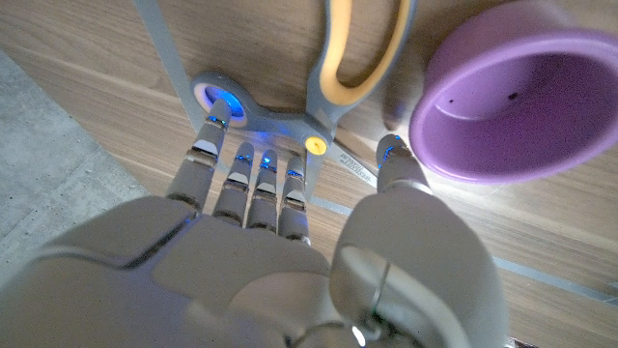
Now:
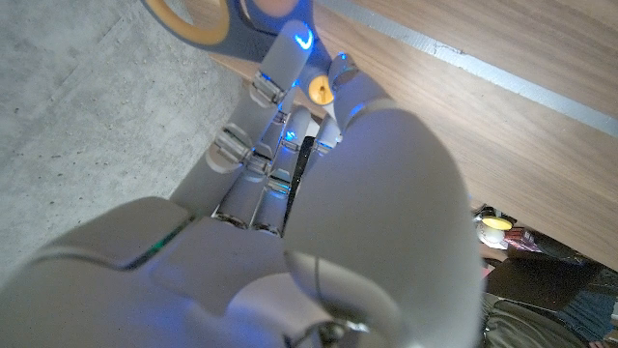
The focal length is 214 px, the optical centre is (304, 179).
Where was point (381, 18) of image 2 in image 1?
[311, 197]
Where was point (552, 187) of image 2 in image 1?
[528, 315]
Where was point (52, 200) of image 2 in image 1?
out of view
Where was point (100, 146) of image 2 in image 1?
out of view
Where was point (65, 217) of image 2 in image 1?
out of view
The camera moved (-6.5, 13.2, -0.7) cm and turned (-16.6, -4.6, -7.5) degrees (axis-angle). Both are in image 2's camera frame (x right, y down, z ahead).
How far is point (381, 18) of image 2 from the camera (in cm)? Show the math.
Same point in image 1: (311, 197)
Lens distortion: small, but non-square pixels can throw off triangulation
Depth by eye ≈ 27.0 cm
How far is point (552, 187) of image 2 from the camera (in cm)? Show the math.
Same point in image 1: (528, 315)
Lens distortion: small, but non-square pixels can throw off triangulation
Depth by eye ≈ 37.0 cm
